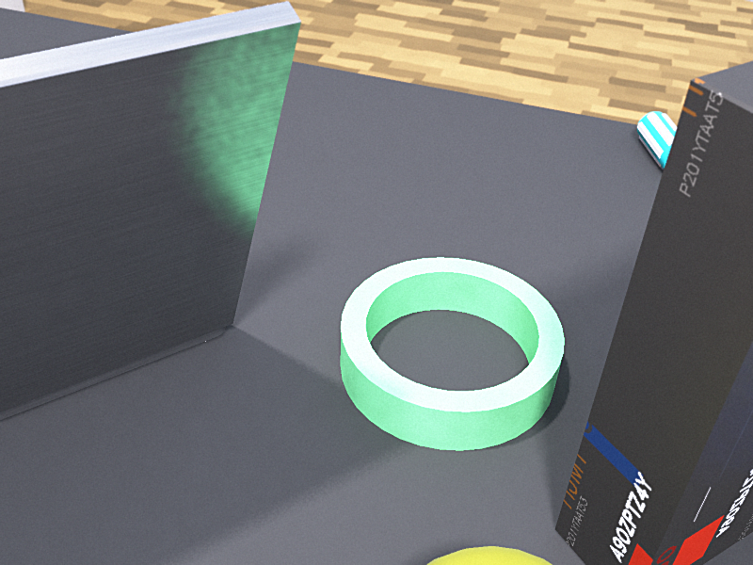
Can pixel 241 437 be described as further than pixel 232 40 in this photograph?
Yes

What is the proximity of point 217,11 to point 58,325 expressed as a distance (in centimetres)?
248.4

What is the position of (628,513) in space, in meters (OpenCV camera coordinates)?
(0.082, 0.075, 0.270)

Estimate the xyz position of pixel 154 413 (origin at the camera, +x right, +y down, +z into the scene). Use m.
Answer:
(-0.094, 0.056, 0.351)

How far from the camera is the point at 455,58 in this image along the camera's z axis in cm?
239.7

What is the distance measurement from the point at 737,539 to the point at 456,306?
0.524 feet

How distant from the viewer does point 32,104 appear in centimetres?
20.2

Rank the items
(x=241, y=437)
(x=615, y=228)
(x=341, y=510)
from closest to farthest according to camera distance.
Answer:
(x=341, y=510) → (x=241, y=437) → (x=615, y=228)

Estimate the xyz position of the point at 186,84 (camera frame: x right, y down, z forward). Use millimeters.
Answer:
(-51, -54, 224)

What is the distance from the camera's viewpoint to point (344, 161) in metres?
0.509

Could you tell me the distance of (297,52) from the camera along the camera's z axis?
2.395 meters

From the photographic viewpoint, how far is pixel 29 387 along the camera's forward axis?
0.333 m

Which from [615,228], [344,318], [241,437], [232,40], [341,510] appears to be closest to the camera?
[232,40]

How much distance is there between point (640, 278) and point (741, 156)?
5.0cm

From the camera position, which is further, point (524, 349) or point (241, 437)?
point (524, 349)

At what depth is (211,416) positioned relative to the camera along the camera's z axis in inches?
13.80

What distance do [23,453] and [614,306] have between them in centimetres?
27.9

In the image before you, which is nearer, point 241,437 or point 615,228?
point 241,437

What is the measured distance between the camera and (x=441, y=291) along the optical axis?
0.400 metres

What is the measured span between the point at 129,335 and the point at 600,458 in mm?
191

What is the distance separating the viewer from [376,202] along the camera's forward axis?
47.6 centimetres

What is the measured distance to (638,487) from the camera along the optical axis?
261 mm

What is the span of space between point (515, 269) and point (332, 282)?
0.315 feet
